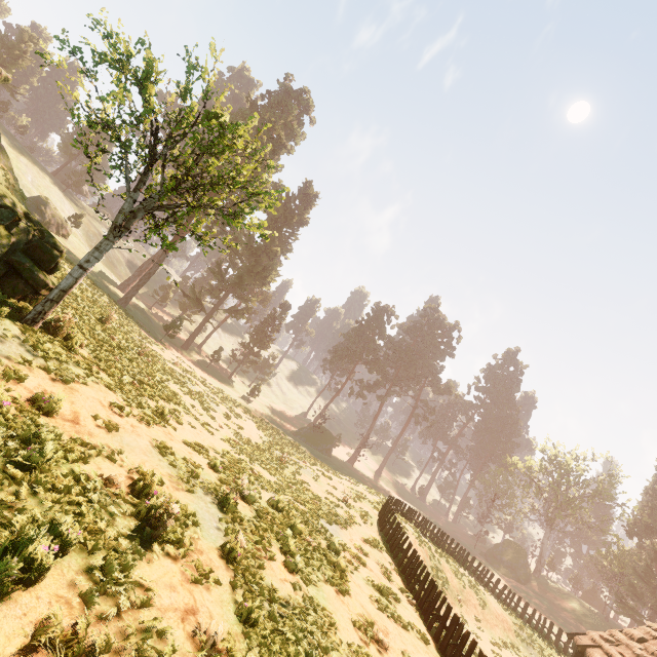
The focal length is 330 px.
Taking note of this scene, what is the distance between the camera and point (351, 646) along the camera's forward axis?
7020 millimetres

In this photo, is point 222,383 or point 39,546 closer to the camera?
point 39,546

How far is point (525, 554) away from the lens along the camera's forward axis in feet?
171

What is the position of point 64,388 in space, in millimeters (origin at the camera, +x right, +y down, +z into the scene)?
(-6953, 1580, 8641)

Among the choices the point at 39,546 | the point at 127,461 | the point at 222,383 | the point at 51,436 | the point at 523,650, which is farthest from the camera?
the point at 222,383

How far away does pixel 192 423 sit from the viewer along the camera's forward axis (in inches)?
661

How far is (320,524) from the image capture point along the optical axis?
13.8m

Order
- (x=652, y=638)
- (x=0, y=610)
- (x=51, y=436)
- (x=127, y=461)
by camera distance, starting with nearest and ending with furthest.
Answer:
(x=0, y=610)
(x=51, y=436)
(x=127, y=461)
(x=652, y=638)

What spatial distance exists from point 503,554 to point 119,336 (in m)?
62.4

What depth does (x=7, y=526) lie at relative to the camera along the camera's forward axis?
430cm

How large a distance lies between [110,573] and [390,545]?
16516mm

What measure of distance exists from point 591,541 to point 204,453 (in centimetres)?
9552

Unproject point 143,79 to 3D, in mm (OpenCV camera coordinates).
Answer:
(-4574, -6145, 8109)

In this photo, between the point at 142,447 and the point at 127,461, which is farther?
the point at 142,447

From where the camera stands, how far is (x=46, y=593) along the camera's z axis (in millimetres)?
3908

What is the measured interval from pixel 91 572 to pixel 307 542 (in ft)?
24.7

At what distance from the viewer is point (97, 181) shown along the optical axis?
77.1 metres

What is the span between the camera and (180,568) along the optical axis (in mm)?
5773

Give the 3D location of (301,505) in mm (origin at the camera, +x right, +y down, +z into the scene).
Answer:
(-1271, 8271, 15344)

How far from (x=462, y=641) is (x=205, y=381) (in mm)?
31463

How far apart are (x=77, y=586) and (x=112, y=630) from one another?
700mm

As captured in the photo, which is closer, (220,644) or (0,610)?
(0,610)

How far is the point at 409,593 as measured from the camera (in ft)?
45.8
